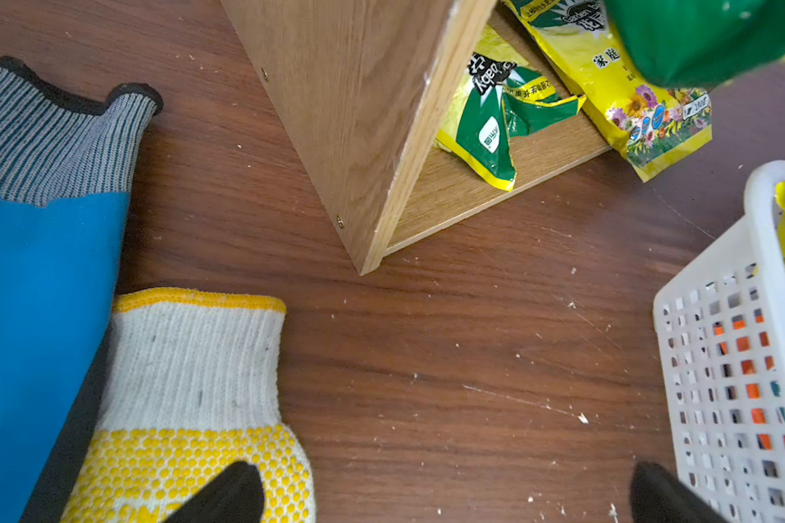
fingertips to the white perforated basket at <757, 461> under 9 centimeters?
no

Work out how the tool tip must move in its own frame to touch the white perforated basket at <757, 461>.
right 14.7 centimeters, down 7.6 centimeters, forward 5.2 centimeters

